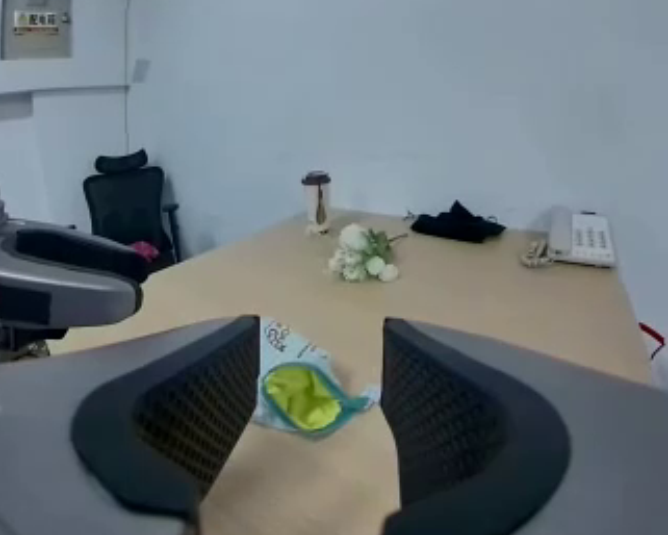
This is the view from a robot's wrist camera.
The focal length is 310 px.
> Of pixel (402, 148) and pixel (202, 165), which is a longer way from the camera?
pixel (202, 165)
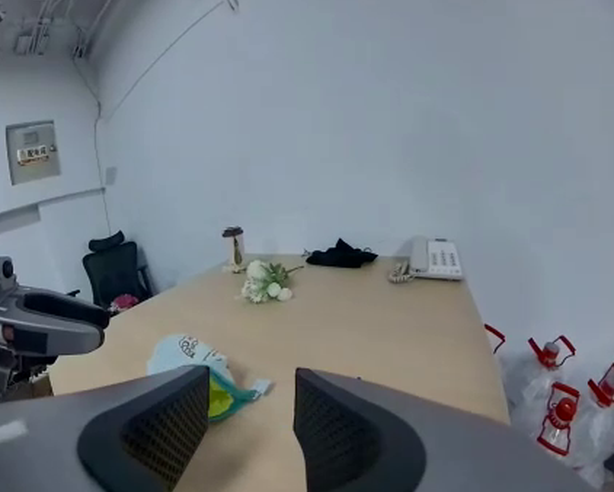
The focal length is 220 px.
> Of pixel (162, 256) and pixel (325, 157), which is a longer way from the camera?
pixel (162, 256)
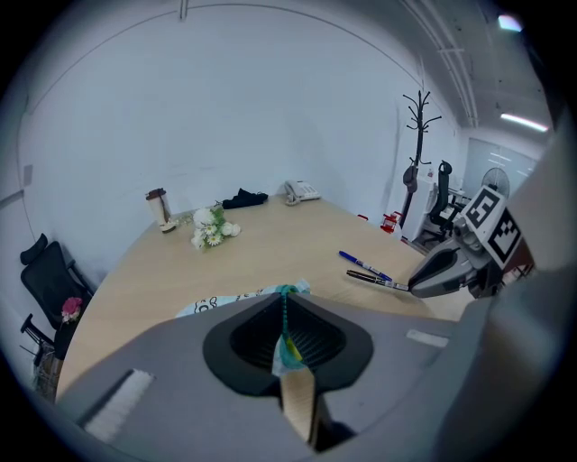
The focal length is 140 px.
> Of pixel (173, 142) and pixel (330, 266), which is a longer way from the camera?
pixel (173, 142)
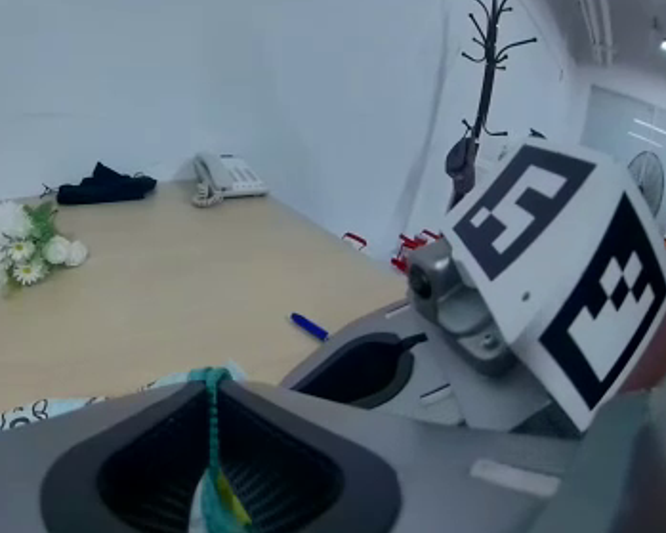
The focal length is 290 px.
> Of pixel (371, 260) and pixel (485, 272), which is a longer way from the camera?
pixel (371, 260)
